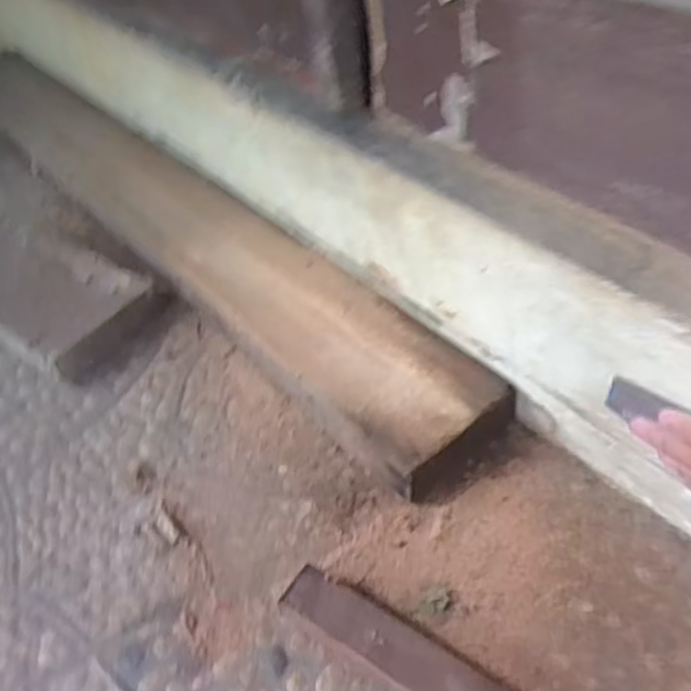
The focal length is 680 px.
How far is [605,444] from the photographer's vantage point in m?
0.417

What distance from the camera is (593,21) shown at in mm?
296

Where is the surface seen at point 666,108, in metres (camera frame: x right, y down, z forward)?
(0.137, -0.101, 0.293)

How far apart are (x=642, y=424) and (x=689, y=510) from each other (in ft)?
0.255

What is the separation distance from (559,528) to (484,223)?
196mm

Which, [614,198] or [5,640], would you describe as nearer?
[614,198]

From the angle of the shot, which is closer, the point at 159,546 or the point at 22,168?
the point at 159,546

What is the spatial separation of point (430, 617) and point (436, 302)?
19.9cm

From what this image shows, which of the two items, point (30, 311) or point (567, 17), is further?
point (30, 311)

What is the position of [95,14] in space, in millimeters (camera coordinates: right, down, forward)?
(-237, -313, 636)

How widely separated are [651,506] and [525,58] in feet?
0.891

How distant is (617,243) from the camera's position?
0.339m

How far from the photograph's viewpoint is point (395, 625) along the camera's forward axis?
0.373 m

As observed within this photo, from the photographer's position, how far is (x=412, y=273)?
470 millimetres

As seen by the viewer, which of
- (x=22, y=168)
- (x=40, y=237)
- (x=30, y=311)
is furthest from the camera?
(x=22, y=168)

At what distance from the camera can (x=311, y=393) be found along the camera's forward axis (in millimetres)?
474

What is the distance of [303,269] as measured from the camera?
21.80 inches

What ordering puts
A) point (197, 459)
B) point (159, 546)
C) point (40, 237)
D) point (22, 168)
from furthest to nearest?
point (22, 168)
point (40, 237)
point (197, 459)
point (159, 546)

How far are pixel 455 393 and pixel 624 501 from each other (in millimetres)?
123

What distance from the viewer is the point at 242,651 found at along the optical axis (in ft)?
1.277

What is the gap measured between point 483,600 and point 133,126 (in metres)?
0.616

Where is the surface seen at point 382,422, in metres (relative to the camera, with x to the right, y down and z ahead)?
(0.024, 0.049, 0.442)

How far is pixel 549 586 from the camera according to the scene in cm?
40.2
